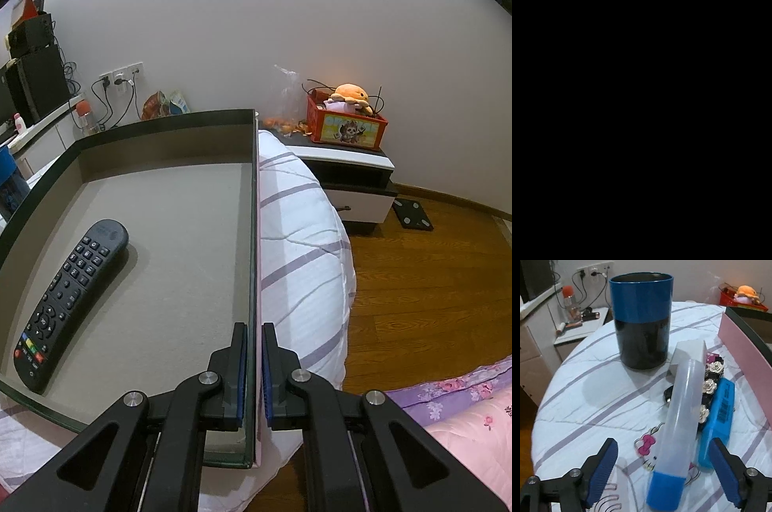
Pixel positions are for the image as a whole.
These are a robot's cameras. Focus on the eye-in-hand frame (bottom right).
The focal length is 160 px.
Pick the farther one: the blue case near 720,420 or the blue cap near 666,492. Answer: the blue case
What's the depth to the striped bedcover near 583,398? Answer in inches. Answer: about 7.0 inches
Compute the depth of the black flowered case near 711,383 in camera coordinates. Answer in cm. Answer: about 15.2 centimetres
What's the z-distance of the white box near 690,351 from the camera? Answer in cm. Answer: about 18.6 centimetres
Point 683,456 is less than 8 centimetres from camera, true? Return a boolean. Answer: false
